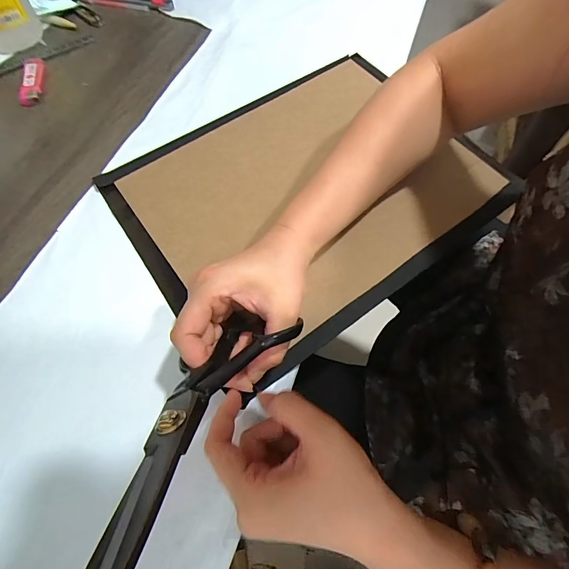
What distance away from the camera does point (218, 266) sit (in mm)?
256

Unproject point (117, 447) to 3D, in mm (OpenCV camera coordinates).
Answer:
(-125, 122, 274)

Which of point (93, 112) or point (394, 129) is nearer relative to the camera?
point (394, 129)

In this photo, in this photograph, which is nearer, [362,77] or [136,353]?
[136,353]

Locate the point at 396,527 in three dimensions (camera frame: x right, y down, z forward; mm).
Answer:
(64, 139, 209)

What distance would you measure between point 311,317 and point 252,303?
7.5cm

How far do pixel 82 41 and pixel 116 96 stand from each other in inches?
4.89

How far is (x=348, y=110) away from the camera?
0.433 metres

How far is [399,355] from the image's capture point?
504mm

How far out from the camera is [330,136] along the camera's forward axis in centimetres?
41.5

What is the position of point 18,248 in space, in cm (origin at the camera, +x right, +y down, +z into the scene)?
(-26.2, -3.6, 35.9)

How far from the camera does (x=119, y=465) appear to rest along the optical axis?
266 millimetres

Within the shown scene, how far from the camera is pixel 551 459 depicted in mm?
223

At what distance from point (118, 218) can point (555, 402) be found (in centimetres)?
39.0

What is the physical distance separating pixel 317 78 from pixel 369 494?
1.473 ft

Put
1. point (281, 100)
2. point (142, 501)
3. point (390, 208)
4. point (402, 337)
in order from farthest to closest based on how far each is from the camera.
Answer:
1. point (402, 337)
2. point (281, 100)
3. point (390, 208)
4. point (142, 501)

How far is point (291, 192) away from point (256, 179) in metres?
0.040

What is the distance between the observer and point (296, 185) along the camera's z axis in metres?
0.389

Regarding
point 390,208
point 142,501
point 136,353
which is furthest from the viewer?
point 390,208

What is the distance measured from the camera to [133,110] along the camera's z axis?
1.445 ft

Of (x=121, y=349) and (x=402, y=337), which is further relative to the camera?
(x=402, y=337)

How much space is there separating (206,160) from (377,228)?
0.198 meters

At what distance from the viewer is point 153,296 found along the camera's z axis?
33.2cm
